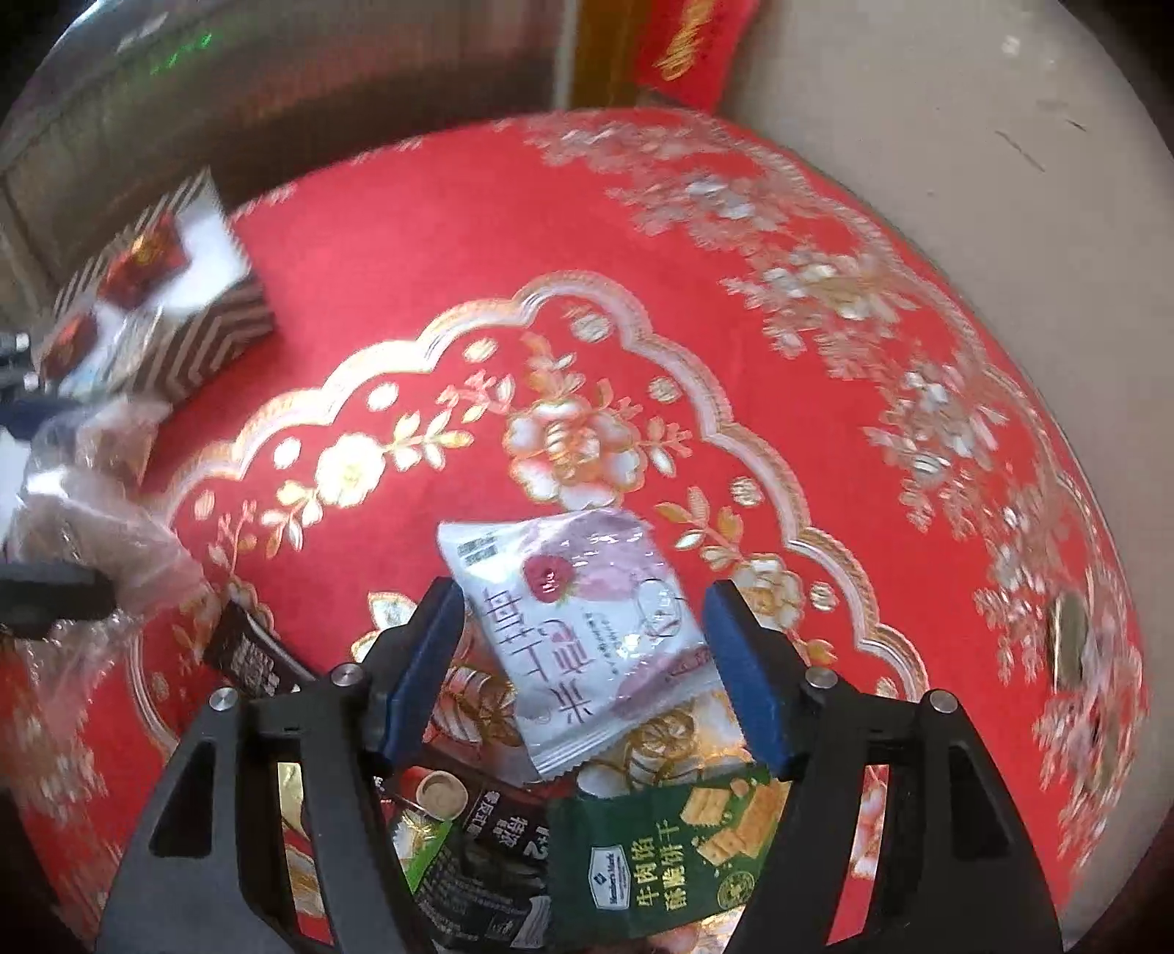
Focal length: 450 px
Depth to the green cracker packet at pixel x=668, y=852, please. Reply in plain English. About 9.6 cm.
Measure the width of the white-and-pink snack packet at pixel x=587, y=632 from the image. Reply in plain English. About 5.5 cm, judging by the image.
